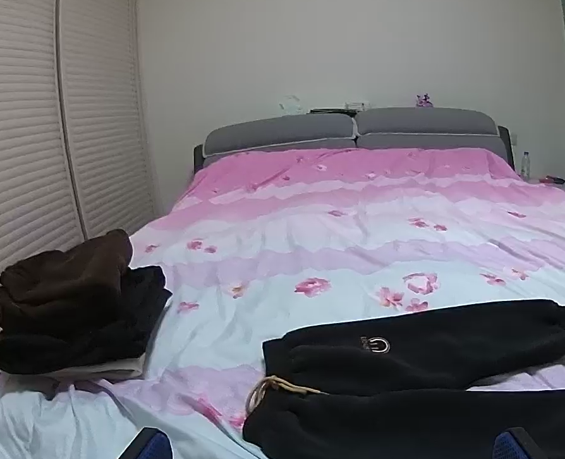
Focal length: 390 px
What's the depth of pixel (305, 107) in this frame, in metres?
I'd estimate 2.50 metres.
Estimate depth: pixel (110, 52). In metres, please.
2.11 metres from the camera.
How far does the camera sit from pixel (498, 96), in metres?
Somewhere near 2.26 metres.
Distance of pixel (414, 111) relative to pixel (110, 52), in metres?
1.92 metres
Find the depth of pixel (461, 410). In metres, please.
The depth is 0.37 metres.
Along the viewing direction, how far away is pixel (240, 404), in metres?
Its depth is about 0.45 metres.
